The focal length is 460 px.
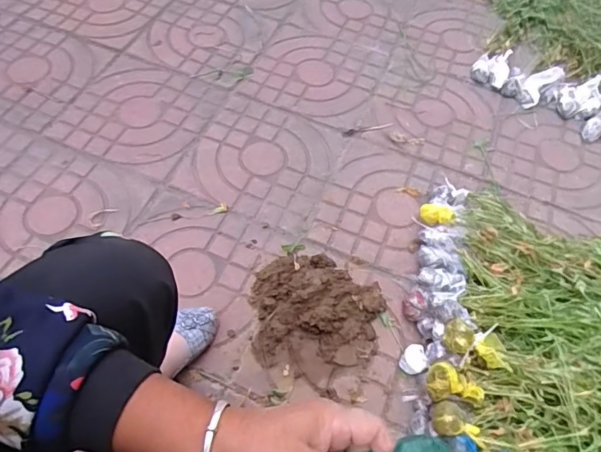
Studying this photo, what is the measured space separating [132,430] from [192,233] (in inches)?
24.70

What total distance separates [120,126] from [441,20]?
2.962 ft

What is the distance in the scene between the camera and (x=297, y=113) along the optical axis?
1.07 metres

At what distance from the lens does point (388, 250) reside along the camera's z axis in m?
0.89

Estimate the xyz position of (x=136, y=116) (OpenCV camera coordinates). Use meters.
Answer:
(-0.360, -0.241, 1.012)

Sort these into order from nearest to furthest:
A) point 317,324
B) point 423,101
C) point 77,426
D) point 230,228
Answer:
point 77,426 < point 317,324 < point 230,228 < point 423,101

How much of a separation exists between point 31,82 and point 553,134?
47.36 inches

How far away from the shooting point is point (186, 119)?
3.358ft

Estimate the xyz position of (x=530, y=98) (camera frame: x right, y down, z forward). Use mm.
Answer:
(563, -312, 1123)

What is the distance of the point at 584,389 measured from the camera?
709 millimetres

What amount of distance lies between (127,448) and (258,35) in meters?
1.12

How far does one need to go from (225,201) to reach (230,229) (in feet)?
0.21

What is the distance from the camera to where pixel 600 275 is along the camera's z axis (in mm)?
814

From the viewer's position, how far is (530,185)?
39.60 inches

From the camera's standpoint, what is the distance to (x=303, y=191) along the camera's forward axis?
95.6cm

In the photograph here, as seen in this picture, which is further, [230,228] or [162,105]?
[162,105]

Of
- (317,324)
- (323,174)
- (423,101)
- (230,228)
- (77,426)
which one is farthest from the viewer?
(423,101)

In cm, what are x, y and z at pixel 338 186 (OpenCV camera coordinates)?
(8.1, -8.3, 97.1)

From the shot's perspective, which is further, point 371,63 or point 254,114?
point 371,63

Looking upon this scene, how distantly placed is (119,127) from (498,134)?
860 mm

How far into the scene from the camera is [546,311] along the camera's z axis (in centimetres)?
77.6

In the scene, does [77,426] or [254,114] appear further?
[254,114]

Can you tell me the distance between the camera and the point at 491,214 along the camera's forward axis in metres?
0.89
